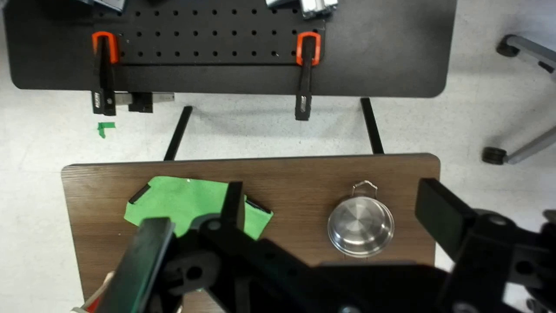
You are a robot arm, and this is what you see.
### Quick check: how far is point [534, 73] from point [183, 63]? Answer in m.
I'd say 1.207 m.

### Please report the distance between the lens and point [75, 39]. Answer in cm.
Around 49.9 cm.

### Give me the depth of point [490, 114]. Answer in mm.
That's 1139 mm.

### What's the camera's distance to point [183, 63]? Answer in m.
0.474 m from the camera.

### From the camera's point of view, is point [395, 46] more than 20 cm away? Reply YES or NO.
YES

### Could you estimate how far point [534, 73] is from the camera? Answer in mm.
Point [534, 73] sits about 1100 mm away.

